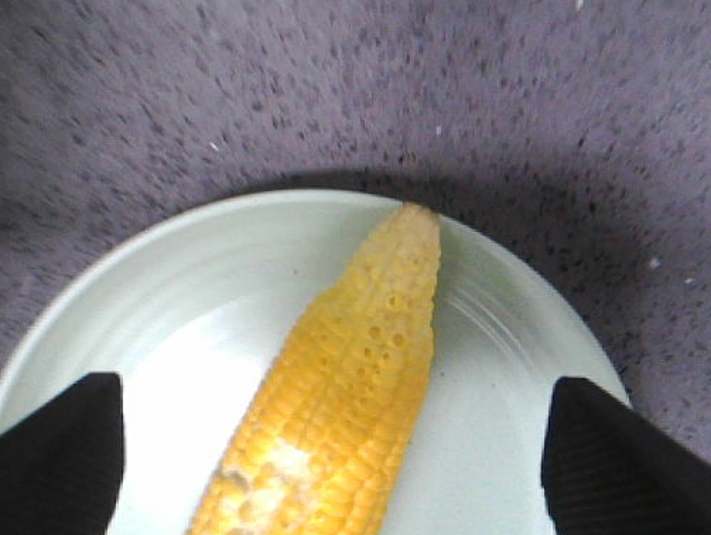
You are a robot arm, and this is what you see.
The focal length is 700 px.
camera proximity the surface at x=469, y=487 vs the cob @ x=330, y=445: cob @ x=330, y=445
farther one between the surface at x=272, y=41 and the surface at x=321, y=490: surface at x=272, y=41
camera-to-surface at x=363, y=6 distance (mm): 206
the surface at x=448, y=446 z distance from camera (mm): 210
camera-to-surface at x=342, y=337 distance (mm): 167
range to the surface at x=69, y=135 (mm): 205
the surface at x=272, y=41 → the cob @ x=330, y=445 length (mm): 117
